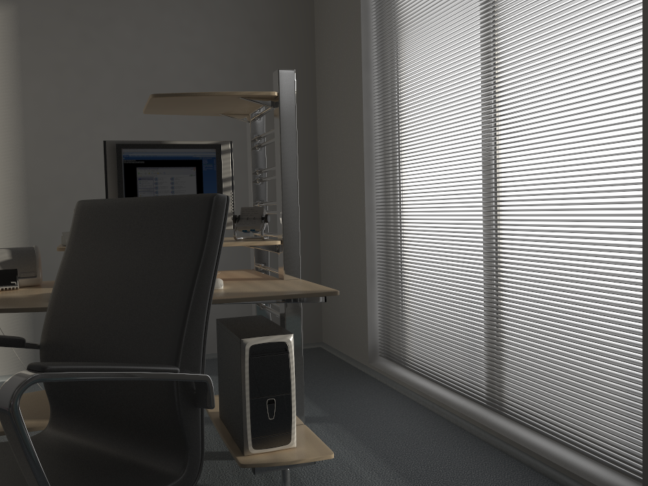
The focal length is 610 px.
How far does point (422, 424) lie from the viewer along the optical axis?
9.32ft

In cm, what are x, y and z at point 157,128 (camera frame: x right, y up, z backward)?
(-111, 76, -404)

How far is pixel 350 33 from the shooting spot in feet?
12.5

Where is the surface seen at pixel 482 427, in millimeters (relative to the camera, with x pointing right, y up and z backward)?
(692, -807, -2684)

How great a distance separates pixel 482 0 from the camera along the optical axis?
2.68 meters

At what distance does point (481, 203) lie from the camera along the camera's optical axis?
2.93 metres

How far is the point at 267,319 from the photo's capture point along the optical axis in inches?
98.8

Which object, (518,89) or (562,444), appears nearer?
(562,444)

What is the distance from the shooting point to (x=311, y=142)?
4427 millimetres

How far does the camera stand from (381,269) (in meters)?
3.68

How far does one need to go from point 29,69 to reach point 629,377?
3650 millimetres

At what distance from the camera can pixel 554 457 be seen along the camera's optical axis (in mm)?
2316

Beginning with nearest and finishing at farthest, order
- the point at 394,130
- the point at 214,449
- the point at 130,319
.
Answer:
1. the point at 130,319
2. the point at 214,449
3. the point at 394,130

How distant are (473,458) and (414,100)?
1.84 meters

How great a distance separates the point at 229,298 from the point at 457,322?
4.60 ft

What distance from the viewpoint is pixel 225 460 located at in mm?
2479

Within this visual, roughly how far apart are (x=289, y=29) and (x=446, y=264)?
89.1 inches

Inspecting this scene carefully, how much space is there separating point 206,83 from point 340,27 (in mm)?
978

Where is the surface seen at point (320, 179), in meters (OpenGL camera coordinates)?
(-0.03, 0.46, -4.42)

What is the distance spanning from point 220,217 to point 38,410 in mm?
1503

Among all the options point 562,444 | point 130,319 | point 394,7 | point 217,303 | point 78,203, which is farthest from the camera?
point 394,7

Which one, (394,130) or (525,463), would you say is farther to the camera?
(394,130)
